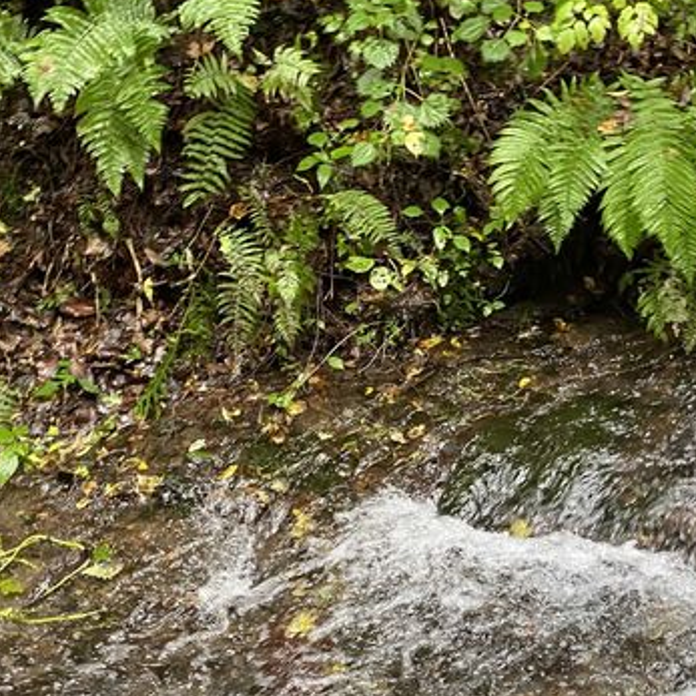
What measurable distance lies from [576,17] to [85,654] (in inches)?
135

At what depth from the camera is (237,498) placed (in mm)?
4770

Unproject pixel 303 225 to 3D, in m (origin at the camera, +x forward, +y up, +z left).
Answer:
(5.27, 0.58, 0.20)

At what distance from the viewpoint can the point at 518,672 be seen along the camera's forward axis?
3.66m

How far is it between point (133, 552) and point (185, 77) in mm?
2367

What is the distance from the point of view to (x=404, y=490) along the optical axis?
458 cm

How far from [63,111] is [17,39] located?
1.28 feet

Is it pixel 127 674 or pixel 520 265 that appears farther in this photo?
pixel 520 265

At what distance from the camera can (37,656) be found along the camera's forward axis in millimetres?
4220

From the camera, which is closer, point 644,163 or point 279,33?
point 644,163

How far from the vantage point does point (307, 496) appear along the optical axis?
4.68m

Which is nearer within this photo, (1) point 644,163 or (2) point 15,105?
(1) point 644,163

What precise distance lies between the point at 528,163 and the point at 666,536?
1670 millimetres

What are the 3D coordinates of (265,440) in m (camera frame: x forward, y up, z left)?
(5.00, -0.43, 0.37)

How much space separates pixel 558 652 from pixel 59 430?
281cm

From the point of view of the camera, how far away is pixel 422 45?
5.30 meters

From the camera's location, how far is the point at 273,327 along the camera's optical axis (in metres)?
5.33

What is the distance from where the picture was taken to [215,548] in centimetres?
458

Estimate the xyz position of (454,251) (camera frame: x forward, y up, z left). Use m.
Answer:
(5.22, 0.46, -0.52)

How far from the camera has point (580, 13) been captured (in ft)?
16.1

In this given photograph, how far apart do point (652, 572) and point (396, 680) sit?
1052mm
